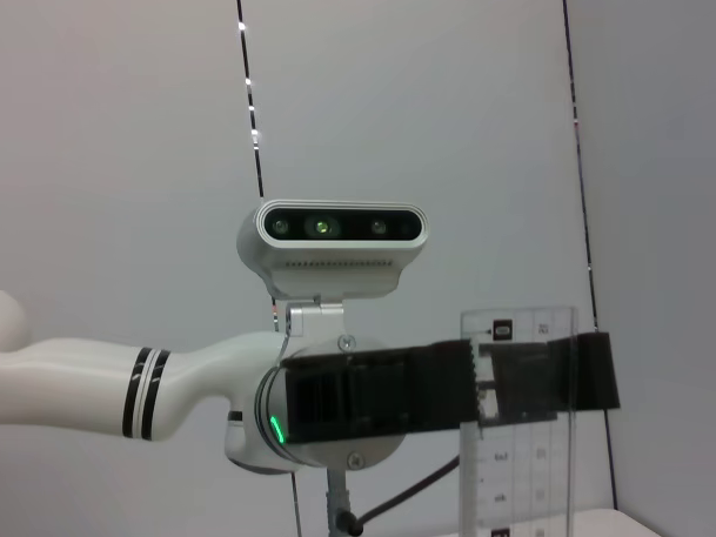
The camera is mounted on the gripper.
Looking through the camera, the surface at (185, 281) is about 0.83 m away.
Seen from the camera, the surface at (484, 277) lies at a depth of 0.89 m.
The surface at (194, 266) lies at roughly 0.83 m from the camera.
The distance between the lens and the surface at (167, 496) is 0.85 m.
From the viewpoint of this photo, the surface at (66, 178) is 0.81 m away.
